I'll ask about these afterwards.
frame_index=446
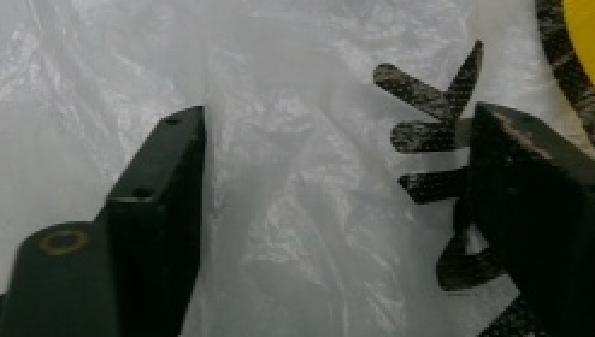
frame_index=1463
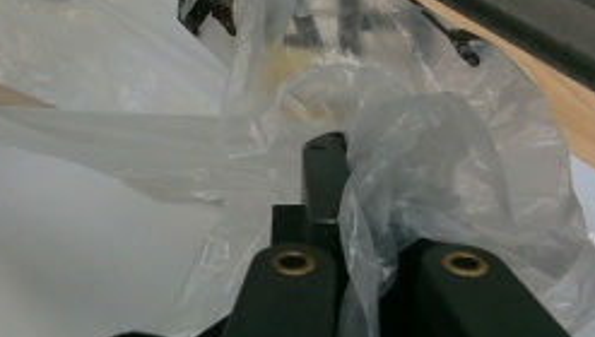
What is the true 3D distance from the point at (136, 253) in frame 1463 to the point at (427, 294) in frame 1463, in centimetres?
About 26.7 cm
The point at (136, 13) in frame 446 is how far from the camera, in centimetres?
About 12.9 cm
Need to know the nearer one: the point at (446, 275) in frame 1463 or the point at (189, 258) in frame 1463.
The point at (446, 275) in frame 1463
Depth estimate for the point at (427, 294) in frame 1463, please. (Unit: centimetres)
About 6.7 cm
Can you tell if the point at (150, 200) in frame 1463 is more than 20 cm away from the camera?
Yep
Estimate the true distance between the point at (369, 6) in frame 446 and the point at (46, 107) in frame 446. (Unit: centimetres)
About 7.9 cm
